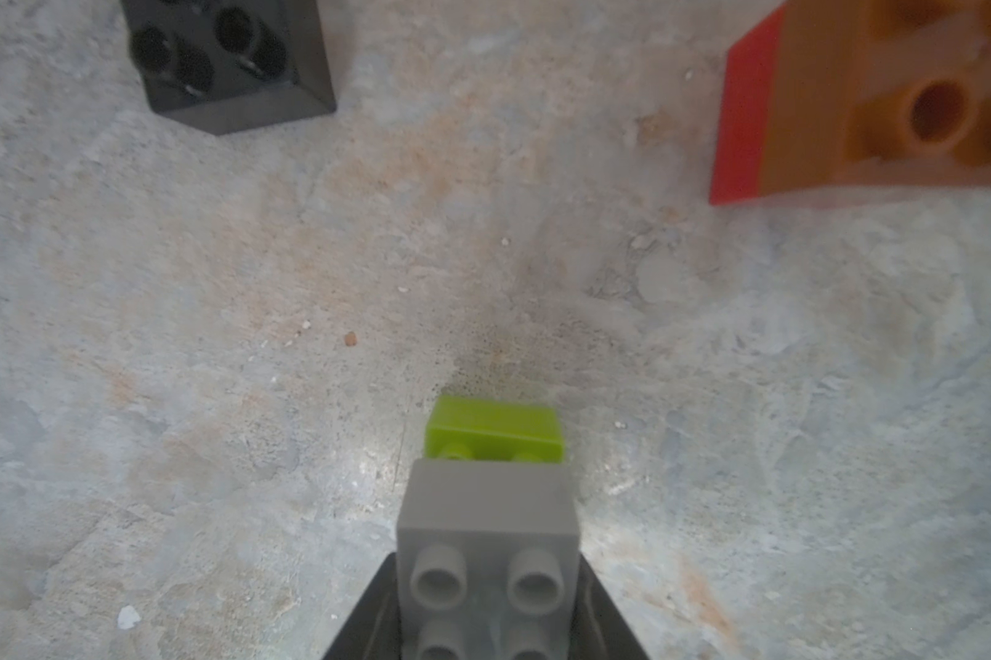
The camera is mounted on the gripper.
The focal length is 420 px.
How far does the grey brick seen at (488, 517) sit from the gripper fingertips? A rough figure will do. 3 centimeters.
